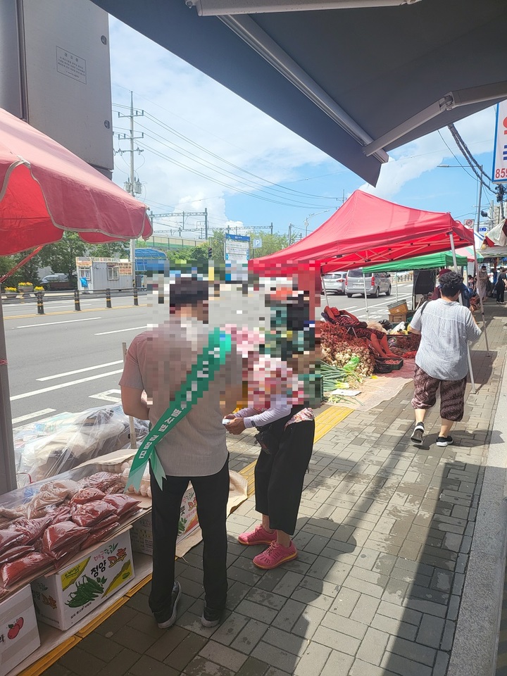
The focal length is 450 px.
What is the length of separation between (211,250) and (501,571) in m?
2.65

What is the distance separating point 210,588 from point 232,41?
2.64 metres

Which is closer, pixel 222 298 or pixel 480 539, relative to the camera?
pixel 222 298

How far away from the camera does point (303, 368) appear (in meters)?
2.43

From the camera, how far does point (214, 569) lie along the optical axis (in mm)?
2357

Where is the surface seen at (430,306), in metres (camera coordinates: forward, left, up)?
(4.79, -1.88, 0.33)

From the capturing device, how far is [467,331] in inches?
181

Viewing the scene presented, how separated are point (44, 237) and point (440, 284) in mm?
3800

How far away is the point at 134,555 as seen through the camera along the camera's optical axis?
2.96 meters

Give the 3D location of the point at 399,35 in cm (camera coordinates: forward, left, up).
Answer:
(207, -67, 139)

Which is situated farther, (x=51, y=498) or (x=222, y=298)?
(x=51, y=498)

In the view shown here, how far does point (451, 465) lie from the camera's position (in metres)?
4.38

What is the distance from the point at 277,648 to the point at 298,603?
0.34m

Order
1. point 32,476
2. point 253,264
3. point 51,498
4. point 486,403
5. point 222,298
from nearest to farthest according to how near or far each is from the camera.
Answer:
point 222,298 < point 253,264 < point 51,498 < point 32,476 < point 486,403

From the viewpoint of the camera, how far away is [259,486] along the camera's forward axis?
2.97 metres

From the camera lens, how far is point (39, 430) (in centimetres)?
417

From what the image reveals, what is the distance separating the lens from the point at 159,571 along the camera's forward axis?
7.57 feet

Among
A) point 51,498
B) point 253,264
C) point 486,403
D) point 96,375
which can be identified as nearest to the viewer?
point 253,264

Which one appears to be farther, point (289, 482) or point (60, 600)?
point (289, 482)

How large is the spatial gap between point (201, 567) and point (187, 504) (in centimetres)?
43

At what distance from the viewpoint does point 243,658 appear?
86.4 inches

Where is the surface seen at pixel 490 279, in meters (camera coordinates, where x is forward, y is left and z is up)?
(32.19, -16.95, 4.16)

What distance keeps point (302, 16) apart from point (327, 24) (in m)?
0.14
